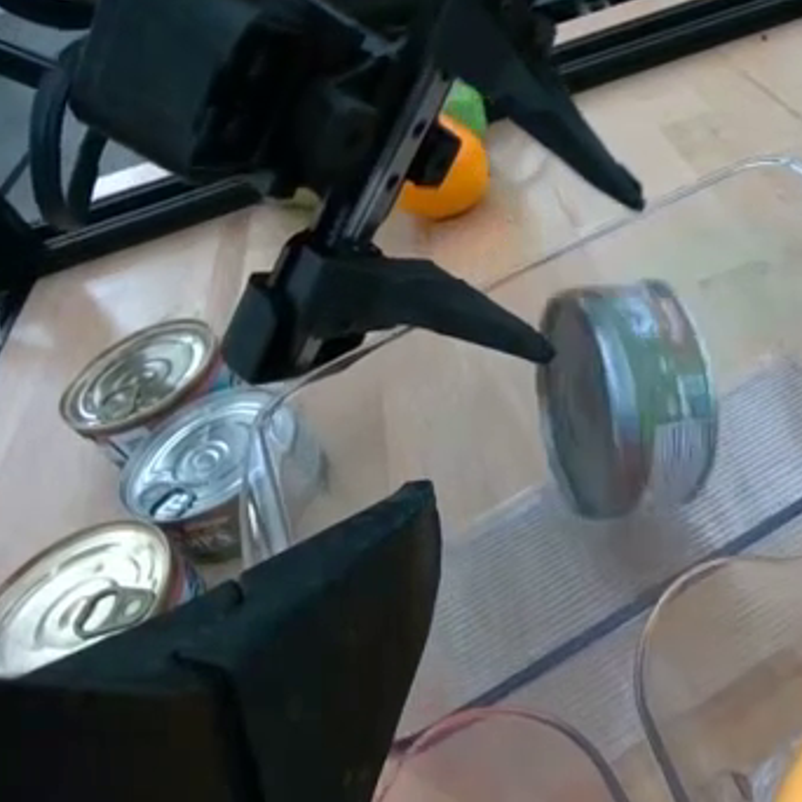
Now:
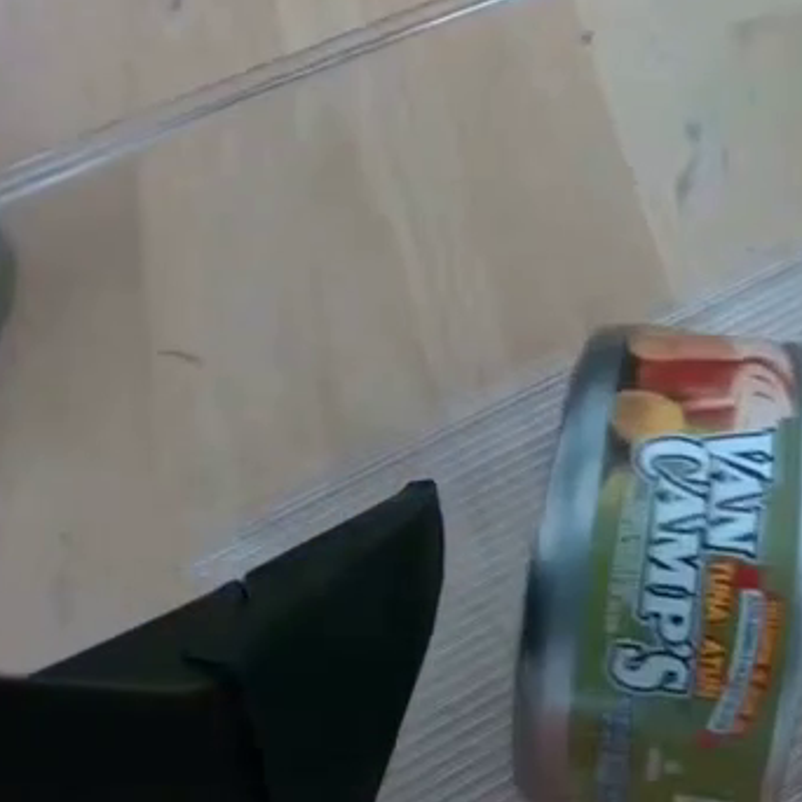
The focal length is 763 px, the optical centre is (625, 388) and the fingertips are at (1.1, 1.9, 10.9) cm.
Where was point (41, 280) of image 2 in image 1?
[337, 464]
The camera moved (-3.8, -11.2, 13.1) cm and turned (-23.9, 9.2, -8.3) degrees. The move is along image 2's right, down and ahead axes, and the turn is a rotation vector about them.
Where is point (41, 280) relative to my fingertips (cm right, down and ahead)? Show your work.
Match in image 1: (337, 464)
Lens distortion: small
Corrected for the turn = (337, 464) rotated by (23.9, -9.2, 8.3) degrees = (177, 70)
Parallax in y = 70 - 280 = -210 px
Pixels from centre = 70 - 388 = -318 px
Depth = (focal length * move down - pixels from centre * move ahead) / parallax = (763 * (-11.2) - (-318) * 13.1) / (-210) = (-8545.6 - (-4165.8)) / (-210) = -4379.8 / (-210) = 20.9 cm
Right of the camera ~ -16.2 cm
Down from the camera ~ -3.0 cm
Offset = (right, down, depth) - fingertips = (-16.2, -3.0, 20.9) - (1.1, 1.9, 10.9) = (-17.3, -4.9, 10.0) cm
Would the fingertips close on that exact spot? no
